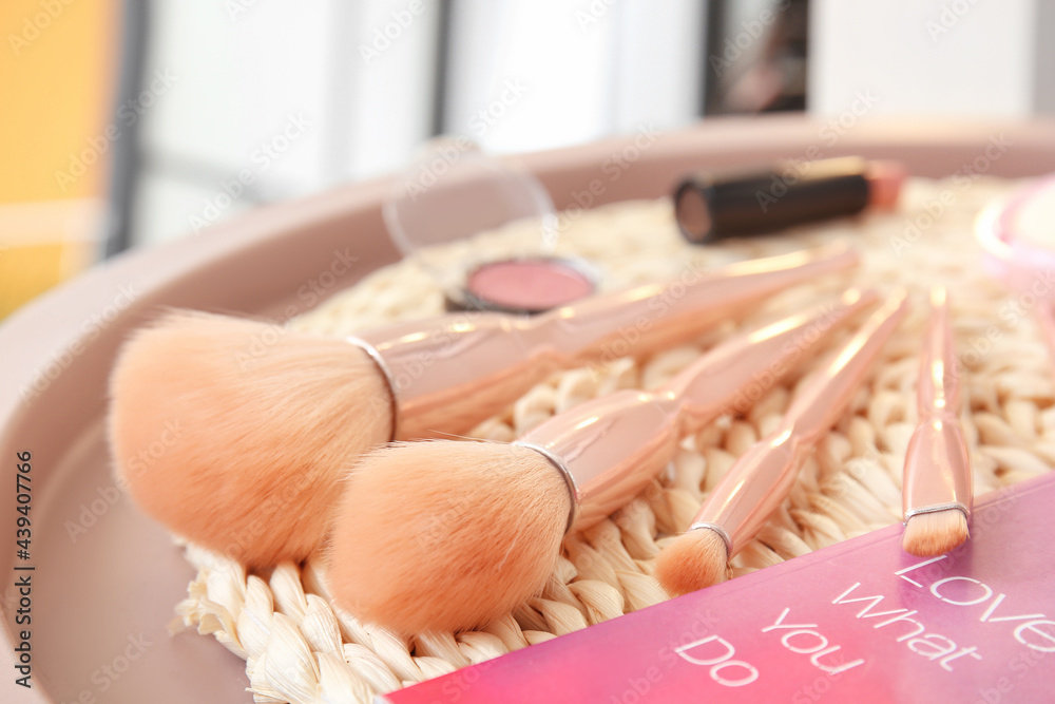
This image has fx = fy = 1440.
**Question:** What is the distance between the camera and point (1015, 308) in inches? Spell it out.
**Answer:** Fifteen inches.

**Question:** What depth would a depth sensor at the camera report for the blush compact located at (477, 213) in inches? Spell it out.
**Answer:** Sixteen inches.

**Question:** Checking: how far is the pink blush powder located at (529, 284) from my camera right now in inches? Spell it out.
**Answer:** Fifteen inches.

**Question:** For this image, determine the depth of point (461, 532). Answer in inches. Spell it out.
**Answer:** Ten inches.

